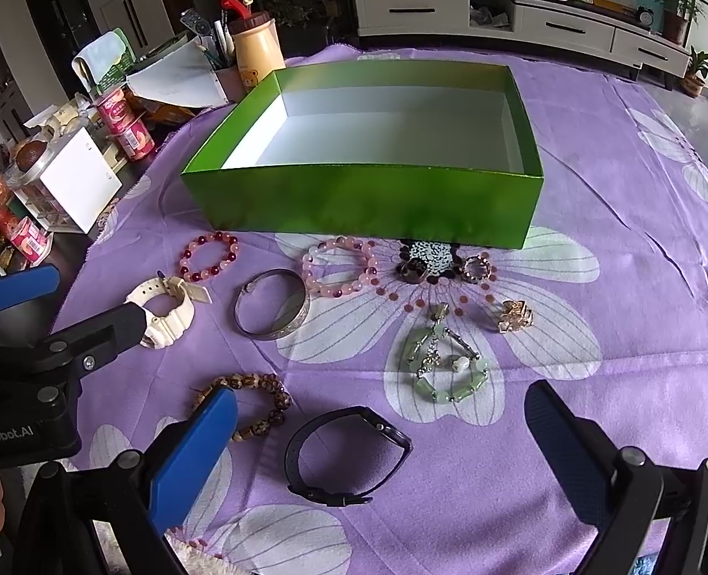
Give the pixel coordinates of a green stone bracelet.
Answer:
[447, 365]

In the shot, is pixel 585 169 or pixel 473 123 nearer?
pixel 585 169

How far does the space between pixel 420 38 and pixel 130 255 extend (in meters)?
1.875

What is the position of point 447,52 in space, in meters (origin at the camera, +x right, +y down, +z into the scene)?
(0.154, -0.411, 0.480)

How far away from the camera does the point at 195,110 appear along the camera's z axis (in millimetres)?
470

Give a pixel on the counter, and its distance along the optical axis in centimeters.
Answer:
(667, 315), 18.7 centimeters

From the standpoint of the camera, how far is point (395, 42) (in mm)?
1552

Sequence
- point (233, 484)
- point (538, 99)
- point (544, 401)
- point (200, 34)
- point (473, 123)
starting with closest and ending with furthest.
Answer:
point (544, 401) < point (233, 484) < point (473, 123) < point (538, 99) < point (200, 34)

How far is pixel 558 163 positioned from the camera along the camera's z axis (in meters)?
0.292

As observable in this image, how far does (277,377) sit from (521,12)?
196.8 cm

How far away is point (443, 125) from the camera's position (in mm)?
342

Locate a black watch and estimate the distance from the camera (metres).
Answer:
(346, 454), 0.188 metres

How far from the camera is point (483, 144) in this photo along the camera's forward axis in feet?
1.036

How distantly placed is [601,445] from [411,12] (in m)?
1.961

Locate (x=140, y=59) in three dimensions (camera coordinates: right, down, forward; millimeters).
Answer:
(-430, -440, 464)

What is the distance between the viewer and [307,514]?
169mm

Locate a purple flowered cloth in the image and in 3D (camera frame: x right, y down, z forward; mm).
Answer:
(639, 258), at (243, -25, 218)

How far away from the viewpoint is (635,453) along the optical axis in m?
0.056

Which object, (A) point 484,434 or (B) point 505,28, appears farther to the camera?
(B) point 505,28

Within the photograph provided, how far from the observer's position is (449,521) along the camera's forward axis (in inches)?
6.11

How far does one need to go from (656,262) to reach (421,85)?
0.995ft

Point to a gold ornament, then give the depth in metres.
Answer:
[516,315], 0.200 metres
